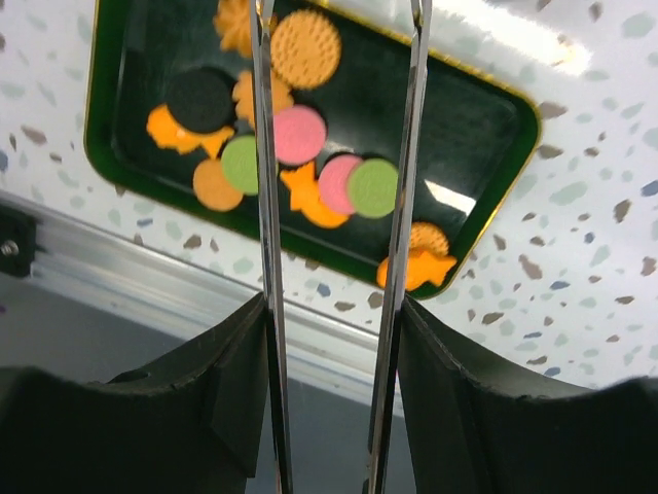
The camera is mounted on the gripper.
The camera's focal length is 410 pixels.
Measured from the camera's view, what's the offset of the dark tray seen at (480, 128) from the dark round seen at (197, 98) in left/right, up/down and forward/back?
Options: right by 20.5 centimeters, then down by 1.6 centimeters, then forward by 1.6 centimeters | left by 20.5 centimeters, then down by 1.6 centimeters, then forward by 1.6 centimeters
right by 20.5 centimeters, then down by 1.6 centimeters, then forward by 1.6 centimeters
In the photo, compared with the dark round, is the orange cookie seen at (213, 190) down or up?
Options: down | up
down
The dark tray seen at (480, 128) stays where it is. Does the orange cookie need to be moved left or right to reach it?
Options: right | left
right
Would the fingertips undershoot the level of the orange cookie were the gripper moved 30 centimeters forward along its axis?
Options: No | Yes
No
